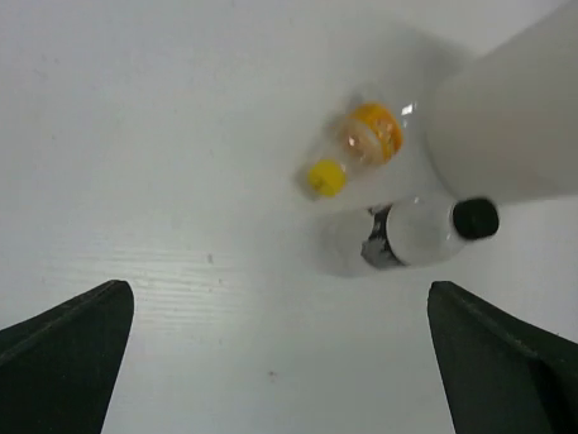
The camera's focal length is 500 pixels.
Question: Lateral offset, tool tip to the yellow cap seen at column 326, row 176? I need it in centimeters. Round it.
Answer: Right by 3 cm.

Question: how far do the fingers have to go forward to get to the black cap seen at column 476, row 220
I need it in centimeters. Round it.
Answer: 14 cm.

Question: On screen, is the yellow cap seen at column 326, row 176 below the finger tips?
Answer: No.

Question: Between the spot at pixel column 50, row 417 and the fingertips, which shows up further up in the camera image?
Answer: The fingertips.

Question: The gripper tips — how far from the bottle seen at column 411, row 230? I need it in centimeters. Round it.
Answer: 24 cm.

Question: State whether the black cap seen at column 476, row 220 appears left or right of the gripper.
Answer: Right.

